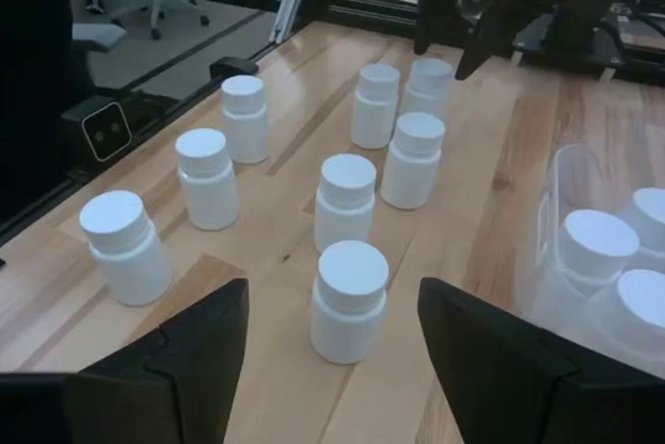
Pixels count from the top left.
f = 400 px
On which side should I place a label so it stays clear of the bottle at (124, 244), left or right?
Answer:
right
If x-coordinates increased from the right edge toward the left edge, would the bottle at (124, 244) have a higher x-coordinate than the cap at (241, 86)?
Answer:
yes
Comparing closeness to the camera, which of these claims is a mistake: the cap at (241, 86) is nearer or the bottle at (124, 244) is nearer?
Answer:
the cap is nearer
